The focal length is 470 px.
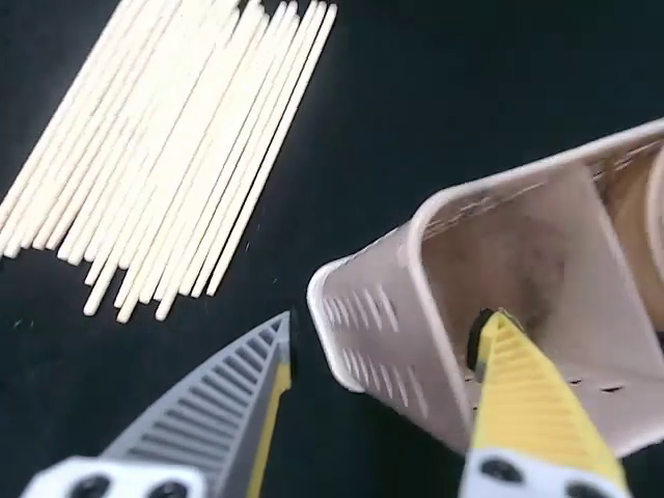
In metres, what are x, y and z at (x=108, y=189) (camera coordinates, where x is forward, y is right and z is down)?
(0.247, -0.111, -0.028)

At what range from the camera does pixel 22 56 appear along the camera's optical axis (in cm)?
25.2

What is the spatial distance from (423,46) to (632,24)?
18.0 cm

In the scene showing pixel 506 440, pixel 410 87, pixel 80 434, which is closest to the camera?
pixel 506 440

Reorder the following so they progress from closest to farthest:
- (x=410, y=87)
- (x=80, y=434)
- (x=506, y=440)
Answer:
(x=506, y=440)
(x=80, y=434)
(x=410, y=87)

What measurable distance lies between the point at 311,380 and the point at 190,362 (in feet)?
0.212

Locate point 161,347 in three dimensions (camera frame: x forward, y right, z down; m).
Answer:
(0.242, -0.082, 0.053)

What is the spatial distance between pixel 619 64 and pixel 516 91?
96 millimetres

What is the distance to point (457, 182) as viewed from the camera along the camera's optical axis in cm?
28.9

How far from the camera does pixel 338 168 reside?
273mm

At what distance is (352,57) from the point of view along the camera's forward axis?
0.936 feet

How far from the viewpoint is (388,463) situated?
25.7 cm

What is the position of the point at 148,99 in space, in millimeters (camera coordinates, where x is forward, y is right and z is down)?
(258, -94, -78)

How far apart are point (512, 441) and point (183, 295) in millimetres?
193

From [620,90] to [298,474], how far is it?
0.331 metres

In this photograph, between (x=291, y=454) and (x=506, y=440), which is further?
(x=291, y=454)

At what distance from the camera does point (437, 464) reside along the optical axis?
0.263 metres

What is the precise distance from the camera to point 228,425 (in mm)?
89

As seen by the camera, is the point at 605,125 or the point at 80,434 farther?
the point at 605,125

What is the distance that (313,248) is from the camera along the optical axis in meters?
0.264

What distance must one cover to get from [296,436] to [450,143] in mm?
192

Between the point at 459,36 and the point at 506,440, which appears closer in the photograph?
the point at 506,440

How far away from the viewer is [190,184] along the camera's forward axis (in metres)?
0.254
